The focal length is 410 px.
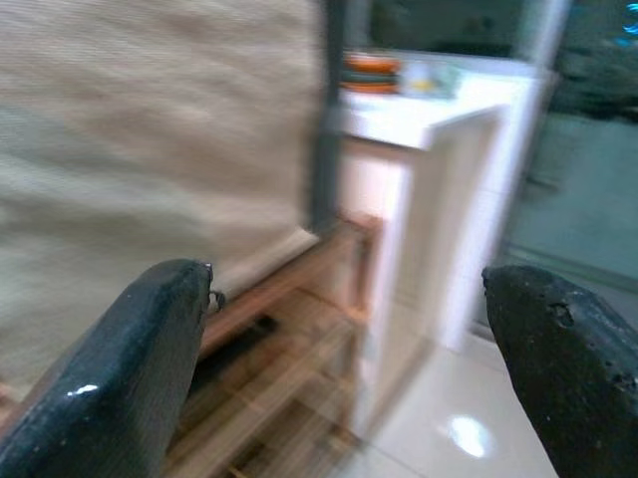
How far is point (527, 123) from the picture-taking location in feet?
3.080

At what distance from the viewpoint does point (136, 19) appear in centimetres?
28.6

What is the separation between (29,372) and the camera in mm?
301

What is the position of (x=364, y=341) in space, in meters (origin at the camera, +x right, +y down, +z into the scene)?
(0.091, 0.216, 0.823)

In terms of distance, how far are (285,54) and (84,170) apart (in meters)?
0.227

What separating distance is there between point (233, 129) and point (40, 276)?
0.201 meters

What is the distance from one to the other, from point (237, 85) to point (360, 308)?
51.5 cm

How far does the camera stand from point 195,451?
539 millimetres

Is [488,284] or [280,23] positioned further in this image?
[280,23]

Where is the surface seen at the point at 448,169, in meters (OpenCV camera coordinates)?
(0.265, -0.134, 0.835)

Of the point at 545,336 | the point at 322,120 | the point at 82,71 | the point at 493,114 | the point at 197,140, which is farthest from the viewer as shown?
the point at 493,114

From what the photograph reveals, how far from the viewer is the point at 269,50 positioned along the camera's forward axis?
39.2 cm

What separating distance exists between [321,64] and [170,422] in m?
0.458

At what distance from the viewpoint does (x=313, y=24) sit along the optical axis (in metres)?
0.432

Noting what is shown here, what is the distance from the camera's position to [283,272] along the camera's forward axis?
53.9 centimetres

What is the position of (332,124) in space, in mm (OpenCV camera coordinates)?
(18, -149, 549)

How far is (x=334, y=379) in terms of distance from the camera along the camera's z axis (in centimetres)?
83.2

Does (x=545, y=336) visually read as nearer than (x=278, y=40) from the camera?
Yes

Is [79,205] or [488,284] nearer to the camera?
[488,284]

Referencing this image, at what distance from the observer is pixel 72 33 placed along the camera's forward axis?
0.854 feet

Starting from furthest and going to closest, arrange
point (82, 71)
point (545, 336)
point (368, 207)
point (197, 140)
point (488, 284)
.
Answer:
point (368, 207)
point (197, 140)
point (82, 71)
point (488, 284)
point (545, 336)

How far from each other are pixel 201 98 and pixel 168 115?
0.116 ft

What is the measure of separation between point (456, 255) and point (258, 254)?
737 mm
